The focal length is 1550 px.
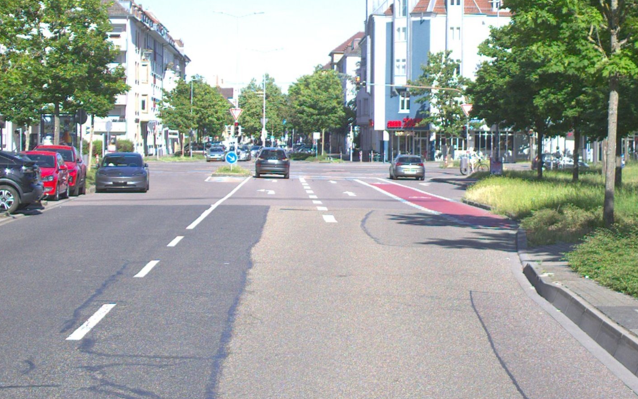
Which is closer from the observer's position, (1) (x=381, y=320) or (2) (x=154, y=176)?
(1) (x=381, y=320)

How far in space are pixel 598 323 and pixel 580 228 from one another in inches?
550

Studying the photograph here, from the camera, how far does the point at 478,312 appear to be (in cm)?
1473

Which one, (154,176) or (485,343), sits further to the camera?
(154,176)

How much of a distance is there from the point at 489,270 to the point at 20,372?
10.9m

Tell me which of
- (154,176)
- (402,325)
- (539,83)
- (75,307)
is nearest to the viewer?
(402,325)

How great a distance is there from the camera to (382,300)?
15.3 metres

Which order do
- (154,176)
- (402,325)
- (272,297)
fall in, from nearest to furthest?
(402,325) → (272,297) → (154,176)

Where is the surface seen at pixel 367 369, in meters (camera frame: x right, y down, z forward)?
(0.34, 1.16, 10.68)

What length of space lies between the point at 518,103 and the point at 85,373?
58.8 metres

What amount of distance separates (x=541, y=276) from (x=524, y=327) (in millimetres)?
5865

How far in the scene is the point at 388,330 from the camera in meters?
13.0

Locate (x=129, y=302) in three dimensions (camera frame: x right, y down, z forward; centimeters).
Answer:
(-182, 97, 1484)

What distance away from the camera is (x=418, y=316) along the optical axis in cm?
1407

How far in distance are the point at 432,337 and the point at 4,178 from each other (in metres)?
24.3

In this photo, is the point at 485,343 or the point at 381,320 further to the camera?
the point at 381,320

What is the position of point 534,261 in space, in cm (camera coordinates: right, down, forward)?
(308, 88, 2211)

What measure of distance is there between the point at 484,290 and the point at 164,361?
6676 mm

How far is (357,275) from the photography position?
60.6 feet

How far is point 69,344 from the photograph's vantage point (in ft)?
38.3

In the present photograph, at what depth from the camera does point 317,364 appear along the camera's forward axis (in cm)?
1086

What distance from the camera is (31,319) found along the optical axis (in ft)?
43.7

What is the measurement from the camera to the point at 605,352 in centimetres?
1229
